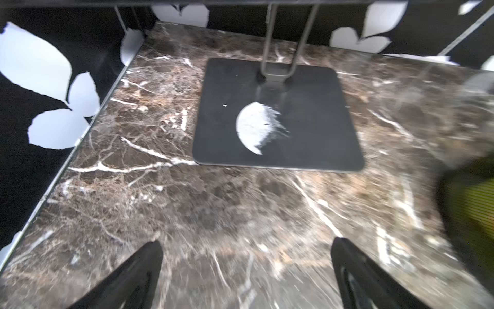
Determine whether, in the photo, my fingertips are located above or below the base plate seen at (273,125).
Below.
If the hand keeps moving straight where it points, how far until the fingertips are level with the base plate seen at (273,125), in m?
0.198 m.
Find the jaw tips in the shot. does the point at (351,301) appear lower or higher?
Lower.
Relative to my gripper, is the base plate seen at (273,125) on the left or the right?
Right.
